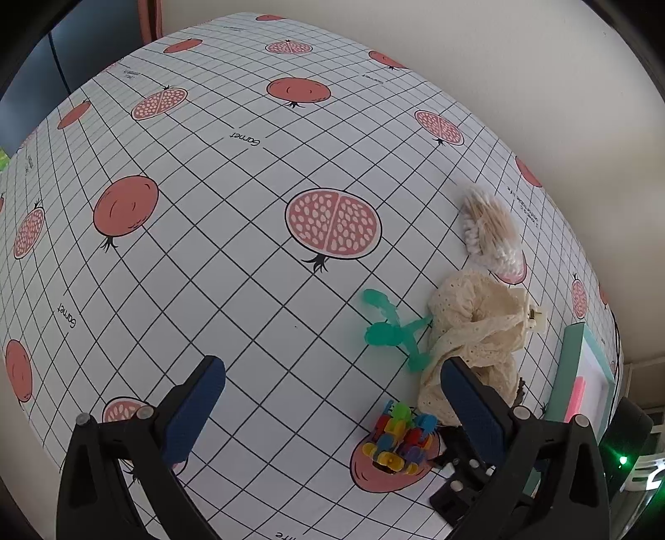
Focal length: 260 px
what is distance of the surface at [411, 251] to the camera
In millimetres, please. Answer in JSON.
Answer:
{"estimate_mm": 194}
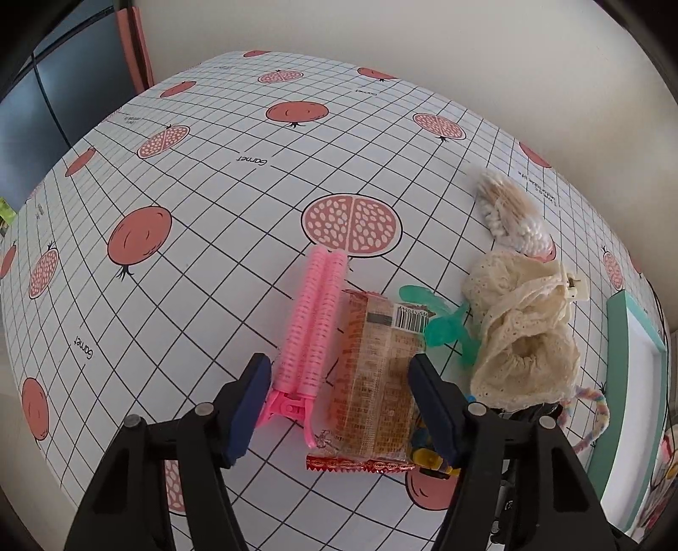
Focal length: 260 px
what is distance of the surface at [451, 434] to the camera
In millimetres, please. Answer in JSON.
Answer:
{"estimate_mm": 65}
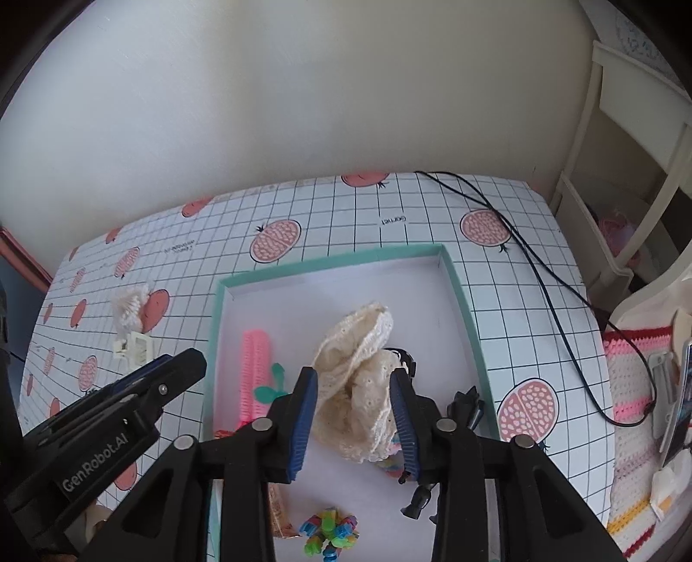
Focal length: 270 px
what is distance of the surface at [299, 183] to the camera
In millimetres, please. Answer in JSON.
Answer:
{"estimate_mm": 364}
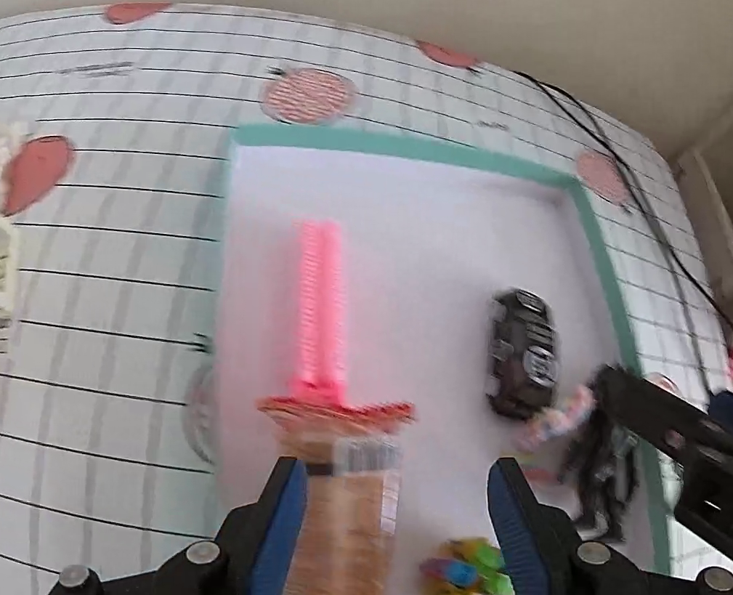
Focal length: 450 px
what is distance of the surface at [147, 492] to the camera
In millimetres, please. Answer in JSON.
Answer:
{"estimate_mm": 166}
